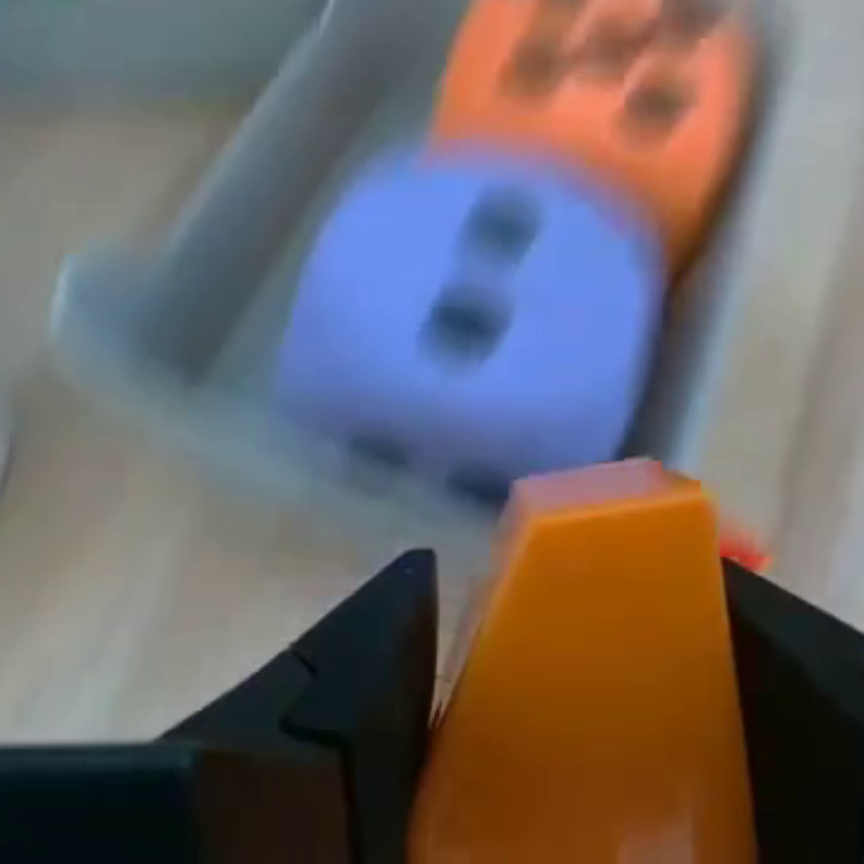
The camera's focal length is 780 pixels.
Does a rightward nudge carry the orange block located at (584, 769) away from the centre or toward the centre of the image?
Answer:
Away from the centre
Which would a lidar pulse from the camera bounce back from later: the orange block located at (584, 769) or the purple die located at (466, 339)?
Answer:
The purple die
